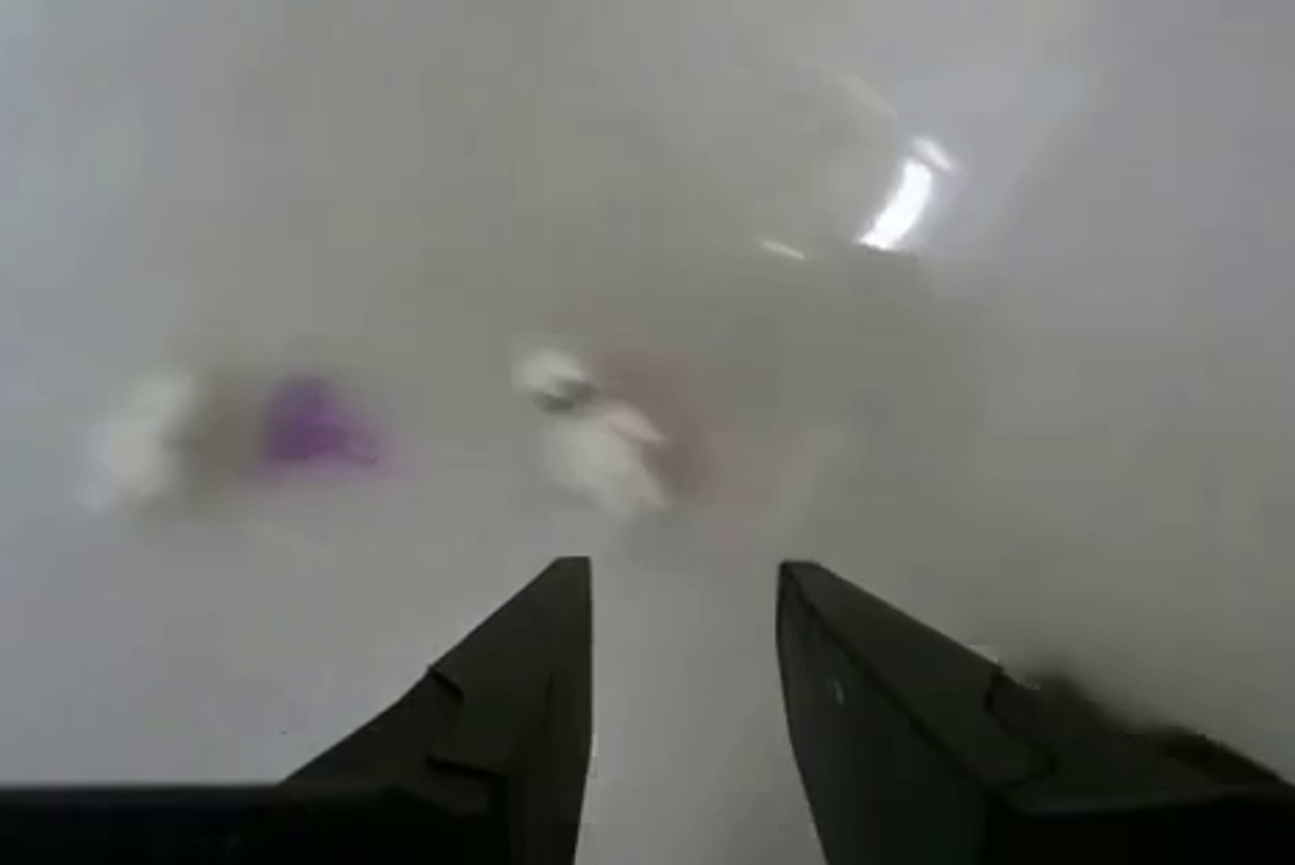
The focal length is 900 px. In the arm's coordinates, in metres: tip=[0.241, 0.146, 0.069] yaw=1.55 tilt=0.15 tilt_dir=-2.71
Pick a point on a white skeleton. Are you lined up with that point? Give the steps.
White skeleton: pixel (607, 438)
Spot straight below the gripper: (682, 457)
Error right in the picture ≈ -0.014 m
Error up in the picture ≈ 0.006 m
Picture right, in the arm's axes = (cos(yaw), sin(yaw)) = (cos(1.55), sin(1.55)) = (0.021, 1.000)
Picture up, in the arm's axes = (-sin(yaw), cos(yaw)) = (-1.000, 0.021)
Move = error right × picture right + error up × picture up = -0.014 × (0.021, 1.000) + 0.006 × (-1.000, 0.021) = (-0.006, -0.014) m
Goal = tip + move = (0.241, 0.146) + (-0.006, -0.014) = (0.235, 0.132) m
Length of the move = √((-0.006)² + (-0.014)²) = 0.015 m
Lined up (within 0.02 m)? 0.015 < 0.02, so yes
